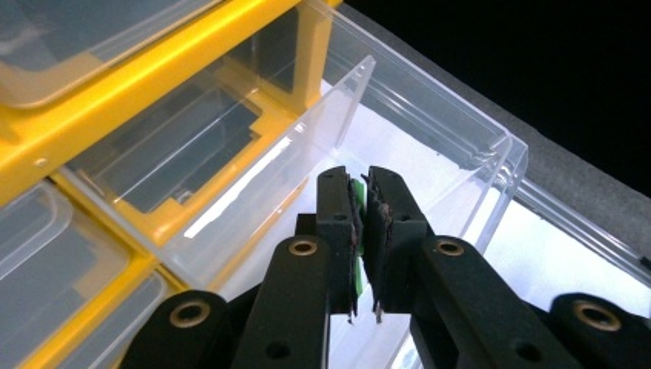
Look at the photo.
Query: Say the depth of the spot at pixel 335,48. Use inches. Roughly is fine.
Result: 6 inches
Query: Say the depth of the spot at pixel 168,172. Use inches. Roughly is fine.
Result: 7 inches
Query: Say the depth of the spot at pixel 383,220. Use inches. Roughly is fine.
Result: 3 inches
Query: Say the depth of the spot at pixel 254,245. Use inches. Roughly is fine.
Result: 11 inches
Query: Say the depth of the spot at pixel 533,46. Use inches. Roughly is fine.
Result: 39 inches
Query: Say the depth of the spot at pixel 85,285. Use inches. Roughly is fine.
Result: 5 inches
